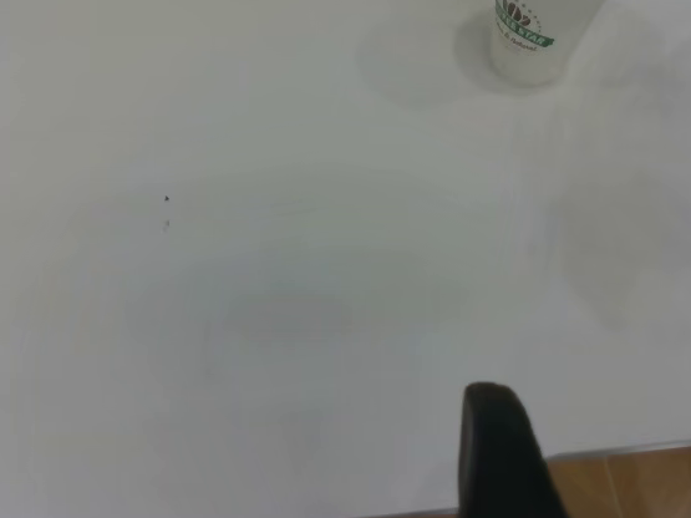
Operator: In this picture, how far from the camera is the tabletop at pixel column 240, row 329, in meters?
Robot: roughly 0.509 m
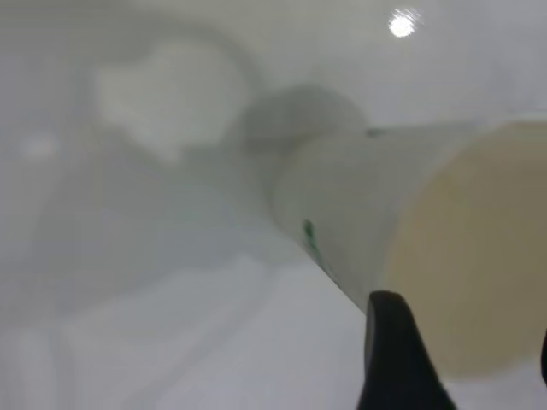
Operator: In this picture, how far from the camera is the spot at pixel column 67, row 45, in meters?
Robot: roughly 0.221 m
